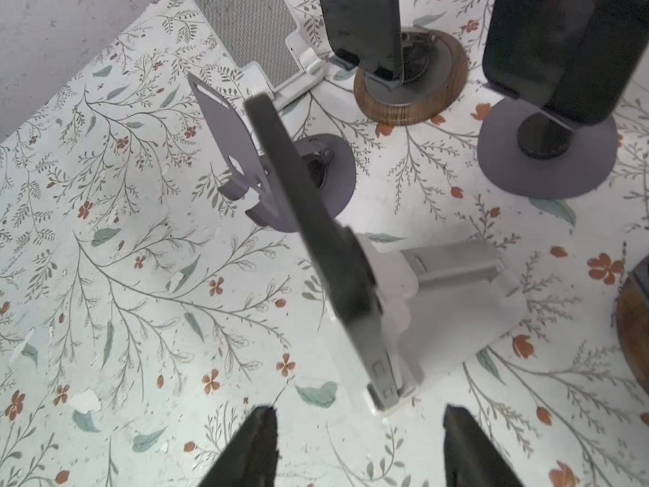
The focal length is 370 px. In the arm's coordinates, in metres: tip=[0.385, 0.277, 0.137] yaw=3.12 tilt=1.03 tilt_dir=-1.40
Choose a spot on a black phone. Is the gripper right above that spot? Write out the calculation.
Black phone: at (322, 251)
Going straight down, the gripper lands at: (426, 437)
Error right in the image ≈ 0.006 m (as if seen from straight overhead; perspective puts the point's pixel left of the landing spot)
Error up in the image ≈ 0.028 m
Image right, in the arm's axes = (cos(yaw), sin(yaw)) = (cos(3.12), sin(3.12)) = (-1.000, 0.022)
Image up, in the arm's axes = (-sin(yaw), cos(yaw)) = (-0.022, -1.000)
Move = error right × image right + error up × image up = 0.006 × (-1.000, 0.022) + 0.028 × (-0.022, -1.000) = (-0.007, -0.028) m
Goal = tip + move = (0.385, 0.277) + (-0.007, -0.028) = (0.378, 0.249) m
Length of the move = √((-0.007)² + (-0.028)²) = 0.029 m
Lined up (within 0.02 m)? 0.029 ≥ 0.02, so no
